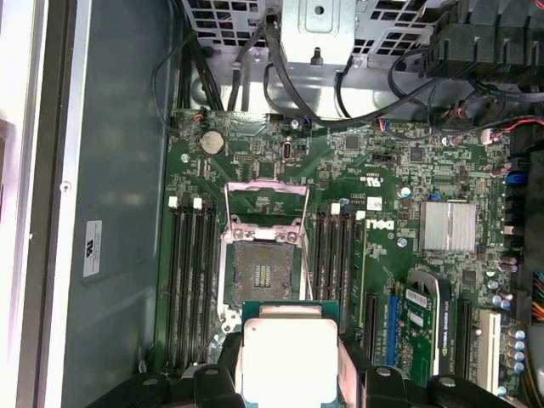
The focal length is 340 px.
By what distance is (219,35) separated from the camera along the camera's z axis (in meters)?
0.29

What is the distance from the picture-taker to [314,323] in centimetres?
15.1

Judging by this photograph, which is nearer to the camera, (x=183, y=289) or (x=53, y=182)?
(x=53, y=182)

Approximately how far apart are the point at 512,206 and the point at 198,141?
280 millimetres

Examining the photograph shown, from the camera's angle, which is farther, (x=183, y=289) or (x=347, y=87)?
(x=347, y=87)

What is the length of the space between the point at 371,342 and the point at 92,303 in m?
0.22

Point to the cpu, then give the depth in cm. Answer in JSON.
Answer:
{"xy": [286, 352], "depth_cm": 15.1}

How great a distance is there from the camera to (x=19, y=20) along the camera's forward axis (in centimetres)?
32.0

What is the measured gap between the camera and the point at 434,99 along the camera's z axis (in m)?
0.30

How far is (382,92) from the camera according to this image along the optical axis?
1.031 ft

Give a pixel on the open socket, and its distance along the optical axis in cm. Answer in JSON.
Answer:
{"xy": [263, 277], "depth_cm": 29.2}

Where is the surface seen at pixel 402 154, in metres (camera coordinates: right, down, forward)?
(0.117, -0.048, 0.299)

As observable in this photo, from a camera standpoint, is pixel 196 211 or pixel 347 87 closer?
pixel 196 211

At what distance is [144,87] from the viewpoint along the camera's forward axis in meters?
0.24

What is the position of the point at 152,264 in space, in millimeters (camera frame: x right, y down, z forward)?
(-100, 47, 284)

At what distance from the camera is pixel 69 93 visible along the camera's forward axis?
0.15 m

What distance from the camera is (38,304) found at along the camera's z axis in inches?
5.61

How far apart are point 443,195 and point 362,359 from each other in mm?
221

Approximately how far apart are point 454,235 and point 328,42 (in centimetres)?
19.2
